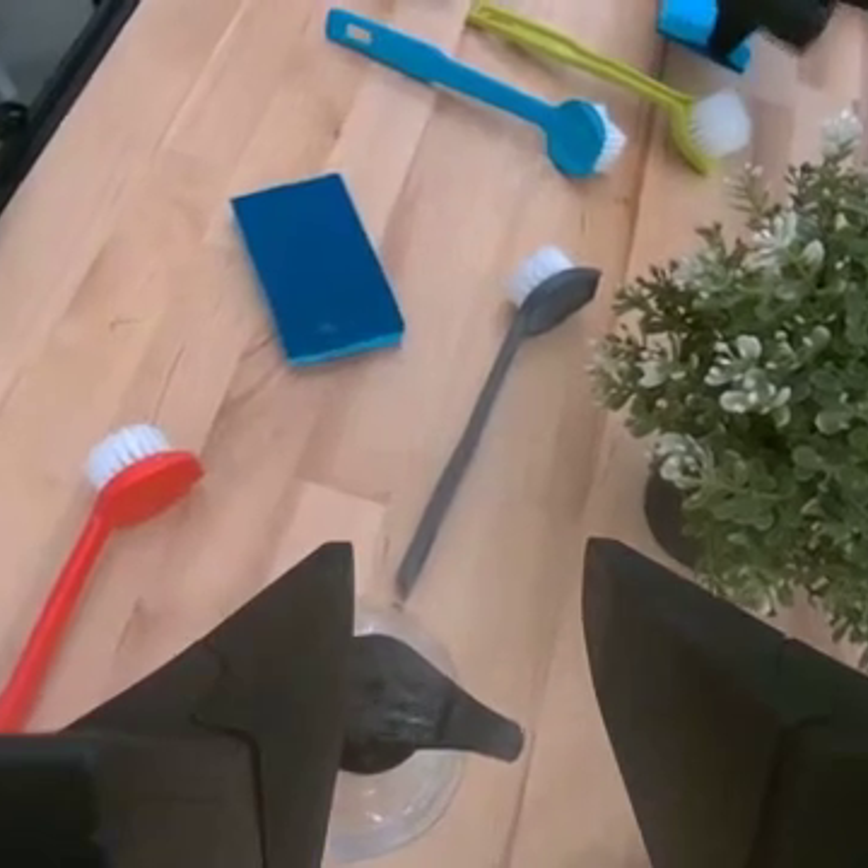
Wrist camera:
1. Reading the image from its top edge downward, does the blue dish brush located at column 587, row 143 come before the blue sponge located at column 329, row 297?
yes
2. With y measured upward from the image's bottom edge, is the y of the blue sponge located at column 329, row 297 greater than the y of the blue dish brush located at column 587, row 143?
no
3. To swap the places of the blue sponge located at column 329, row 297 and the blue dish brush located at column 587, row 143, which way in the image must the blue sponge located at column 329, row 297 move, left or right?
right
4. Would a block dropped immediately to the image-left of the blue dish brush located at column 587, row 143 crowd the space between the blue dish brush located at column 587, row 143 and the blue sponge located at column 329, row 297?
yes
